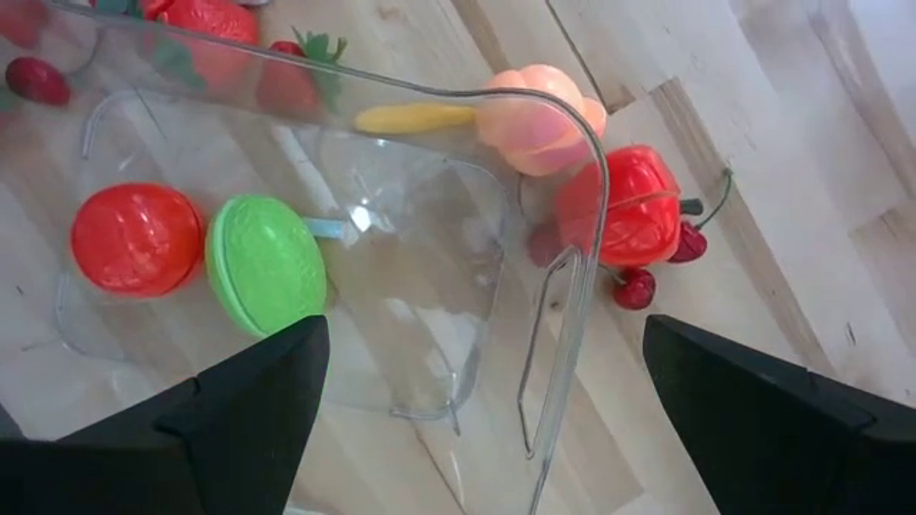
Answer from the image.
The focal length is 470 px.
If the gripper were to line up with the red round fruit seen at (138, 231), would it shift left or right?
1. right
2. left
2
Which side of the fingers is the red pepper seen at (640, 238) on, and how far over?
1. 73 mm to the left
2. 73 mm to the right
2
so is the green fruit seen at (265, 263) left of the tool tip or what
1. No
2. Yes
2
How far does the TCP still need to travel forward to reach the level of the green fruit seen at (265, 263)?
1. 57 mm
2. 99 mm
3. 173 mm
2
